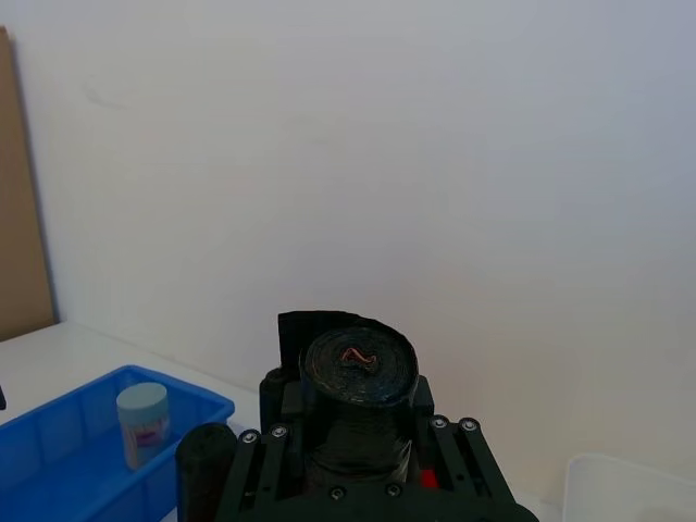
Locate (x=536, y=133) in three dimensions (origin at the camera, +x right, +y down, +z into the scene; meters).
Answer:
(0.164, -0.111, 0.368)

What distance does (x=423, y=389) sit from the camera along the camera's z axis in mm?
148

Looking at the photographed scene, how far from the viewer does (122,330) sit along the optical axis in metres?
0.730

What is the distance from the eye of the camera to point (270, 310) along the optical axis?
0.560 metres

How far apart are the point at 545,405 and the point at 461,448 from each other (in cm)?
33.4

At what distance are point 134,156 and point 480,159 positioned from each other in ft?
1.598

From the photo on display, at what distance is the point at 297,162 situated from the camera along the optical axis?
492 millimetres

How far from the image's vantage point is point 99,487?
434 millimetres

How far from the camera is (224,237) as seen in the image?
1.865ft

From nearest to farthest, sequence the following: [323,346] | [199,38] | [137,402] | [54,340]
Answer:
[323,346] < [137,402] < [199,38] < [54,340]

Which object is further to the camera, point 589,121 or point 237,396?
point 237,396

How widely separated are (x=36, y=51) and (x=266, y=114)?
0.450 metres

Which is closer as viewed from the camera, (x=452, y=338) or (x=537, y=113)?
(x=537, y=113)

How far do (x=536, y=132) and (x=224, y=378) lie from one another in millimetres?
520

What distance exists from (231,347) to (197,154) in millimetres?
270

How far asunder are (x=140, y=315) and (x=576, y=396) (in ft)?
2.065

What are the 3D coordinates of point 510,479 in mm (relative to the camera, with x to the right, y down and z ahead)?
(176, 234, 456)

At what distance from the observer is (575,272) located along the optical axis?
377 millimetres

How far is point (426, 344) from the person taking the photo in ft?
1.525

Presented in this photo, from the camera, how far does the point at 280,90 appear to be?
0.482 meters

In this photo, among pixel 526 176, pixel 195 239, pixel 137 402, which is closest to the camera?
pixel 526 176

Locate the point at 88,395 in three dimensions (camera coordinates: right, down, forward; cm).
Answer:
(-29.2, 15.2, 48.1)

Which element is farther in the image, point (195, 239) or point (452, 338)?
point (195, 239)
